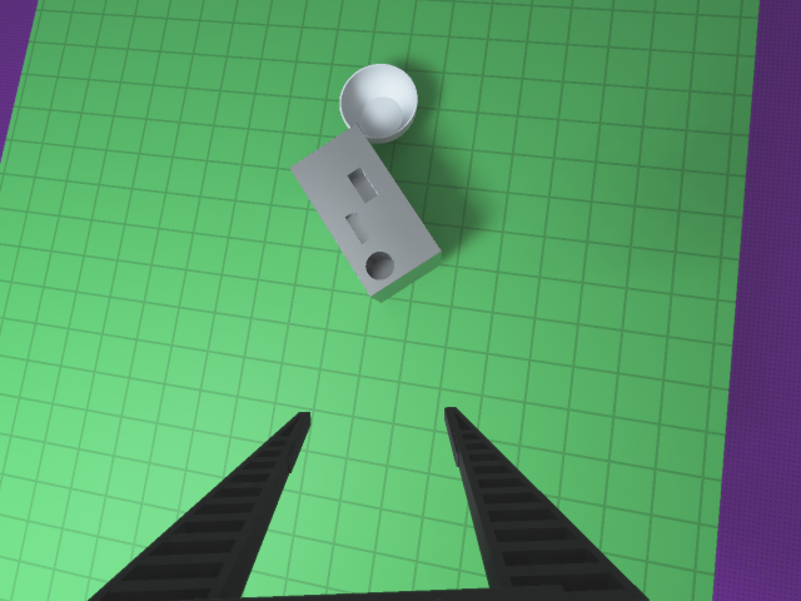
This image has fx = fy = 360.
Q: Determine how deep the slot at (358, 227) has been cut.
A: 0.2 inches
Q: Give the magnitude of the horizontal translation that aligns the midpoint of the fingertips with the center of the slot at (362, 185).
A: 6.9 inches
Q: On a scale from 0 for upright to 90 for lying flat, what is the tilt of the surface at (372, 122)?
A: 90°
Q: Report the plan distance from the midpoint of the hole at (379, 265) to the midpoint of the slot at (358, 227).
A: 1.6 inches
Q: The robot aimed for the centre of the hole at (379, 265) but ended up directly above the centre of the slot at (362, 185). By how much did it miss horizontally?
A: 3.0 inches
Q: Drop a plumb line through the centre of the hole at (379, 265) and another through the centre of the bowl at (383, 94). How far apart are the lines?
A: 7.1 inches
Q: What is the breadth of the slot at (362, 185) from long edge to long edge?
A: 0.6 inches
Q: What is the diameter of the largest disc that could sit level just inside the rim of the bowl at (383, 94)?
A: 3.1 inches
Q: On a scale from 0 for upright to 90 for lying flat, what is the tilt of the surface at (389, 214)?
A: 90°
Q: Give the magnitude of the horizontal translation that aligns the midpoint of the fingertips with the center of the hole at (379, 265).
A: 3.9 inches
